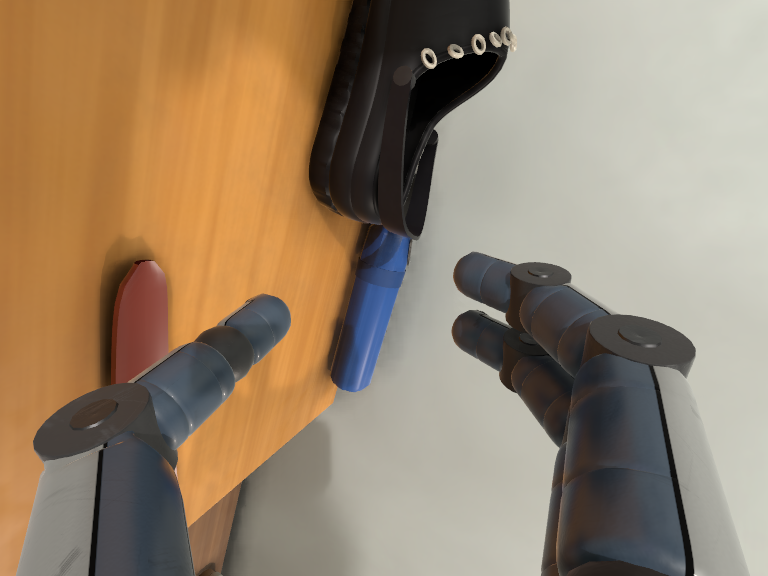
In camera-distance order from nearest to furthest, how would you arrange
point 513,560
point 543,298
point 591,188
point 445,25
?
point 543,298
point 445,25
point 591,188
point 513,560

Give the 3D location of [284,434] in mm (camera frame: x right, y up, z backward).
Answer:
(-103, -151, -361)

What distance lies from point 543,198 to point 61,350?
15.43 inches

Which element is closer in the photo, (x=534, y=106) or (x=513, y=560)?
(x=534, y=106)

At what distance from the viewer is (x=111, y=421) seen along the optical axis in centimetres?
7.1

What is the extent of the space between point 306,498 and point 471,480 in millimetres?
259

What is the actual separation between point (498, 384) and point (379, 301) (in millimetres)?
175

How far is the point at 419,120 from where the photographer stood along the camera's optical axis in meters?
0.291

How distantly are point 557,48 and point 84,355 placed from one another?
447 mm

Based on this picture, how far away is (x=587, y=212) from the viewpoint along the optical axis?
1.161ft

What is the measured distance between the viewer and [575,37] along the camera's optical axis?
1.115ft

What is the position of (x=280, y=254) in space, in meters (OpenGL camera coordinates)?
(-0.074, 0.024, -0.249)

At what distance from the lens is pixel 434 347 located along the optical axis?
42.9cm

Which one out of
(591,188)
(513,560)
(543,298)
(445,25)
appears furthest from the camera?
(513,560)

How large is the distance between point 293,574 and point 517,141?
2.305 ft

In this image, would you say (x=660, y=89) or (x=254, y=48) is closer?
(x=254, y=48)

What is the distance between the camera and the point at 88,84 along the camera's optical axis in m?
0.119

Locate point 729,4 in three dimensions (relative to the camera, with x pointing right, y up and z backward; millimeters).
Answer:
(295, 242, -298)

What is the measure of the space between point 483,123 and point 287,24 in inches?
9.98

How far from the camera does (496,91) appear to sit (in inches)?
14.58

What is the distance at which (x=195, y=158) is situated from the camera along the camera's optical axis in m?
0.164

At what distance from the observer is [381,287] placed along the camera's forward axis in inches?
14.04

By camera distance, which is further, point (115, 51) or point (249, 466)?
point (249, 466)
